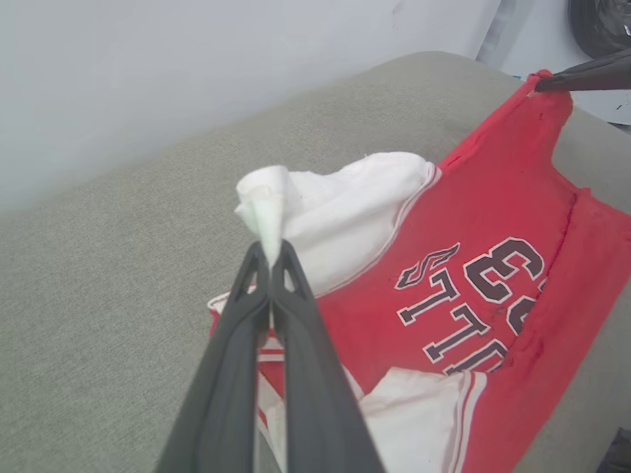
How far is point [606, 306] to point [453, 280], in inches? 5.7 in
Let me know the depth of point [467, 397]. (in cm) 23.5 cm
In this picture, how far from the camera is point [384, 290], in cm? 28.9 cm
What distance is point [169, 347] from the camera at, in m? 0.245 m
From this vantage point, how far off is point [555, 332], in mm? 281 mm
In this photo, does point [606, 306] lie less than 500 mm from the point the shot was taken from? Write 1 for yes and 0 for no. 1
